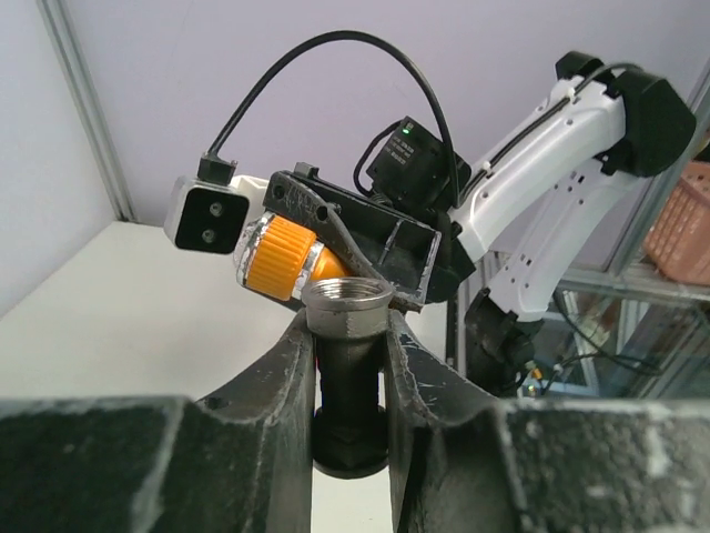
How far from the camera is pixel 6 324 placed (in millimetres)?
677

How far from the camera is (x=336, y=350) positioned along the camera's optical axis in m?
0.120

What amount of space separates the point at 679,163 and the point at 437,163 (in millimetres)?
587

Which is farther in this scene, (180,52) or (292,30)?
(180,52)

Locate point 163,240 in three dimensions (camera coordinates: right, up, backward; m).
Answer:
(-0.393, 0.054, -0.868)

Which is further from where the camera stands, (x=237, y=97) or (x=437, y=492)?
(x=237, y=97)

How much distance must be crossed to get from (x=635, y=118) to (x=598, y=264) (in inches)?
21.09

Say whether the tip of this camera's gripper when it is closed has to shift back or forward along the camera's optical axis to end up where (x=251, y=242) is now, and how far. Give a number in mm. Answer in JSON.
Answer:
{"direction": "forward", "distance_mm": 49}

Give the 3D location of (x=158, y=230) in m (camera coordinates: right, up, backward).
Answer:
(-0.417, 0.077, -0.896)

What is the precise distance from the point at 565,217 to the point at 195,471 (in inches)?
19.22

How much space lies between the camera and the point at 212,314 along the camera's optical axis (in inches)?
28.02

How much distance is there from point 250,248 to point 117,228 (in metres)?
0.838

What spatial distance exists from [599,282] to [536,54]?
0.428 meters

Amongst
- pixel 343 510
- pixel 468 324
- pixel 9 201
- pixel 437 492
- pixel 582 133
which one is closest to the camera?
pixel 437 492

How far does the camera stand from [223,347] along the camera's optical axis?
25.95 inches

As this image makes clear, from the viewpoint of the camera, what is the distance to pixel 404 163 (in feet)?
1.030

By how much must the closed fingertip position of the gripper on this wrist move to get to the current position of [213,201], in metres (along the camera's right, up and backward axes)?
(-0.085, 0.058, -0.111)

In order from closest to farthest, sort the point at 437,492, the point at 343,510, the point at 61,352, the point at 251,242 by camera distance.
the point at 437,492 < the point at 251,242 < the point at 343,510 < the point at 61,352

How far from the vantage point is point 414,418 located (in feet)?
0.225

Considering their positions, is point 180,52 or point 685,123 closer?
point 685,123

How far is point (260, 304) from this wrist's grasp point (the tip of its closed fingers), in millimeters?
610

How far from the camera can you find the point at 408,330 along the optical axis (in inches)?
4.82

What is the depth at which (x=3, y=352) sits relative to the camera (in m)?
0.633

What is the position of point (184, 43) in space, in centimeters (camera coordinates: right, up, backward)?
(-29.2, 37.5, -71.9)

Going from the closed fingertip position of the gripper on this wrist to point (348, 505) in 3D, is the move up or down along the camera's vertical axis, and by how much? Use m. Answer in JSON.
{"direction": "down", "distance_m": 0.251}

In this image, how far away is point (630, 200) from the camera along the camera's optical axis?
29.35 inches

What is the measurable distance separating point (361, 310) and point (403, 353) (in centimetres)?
2.0
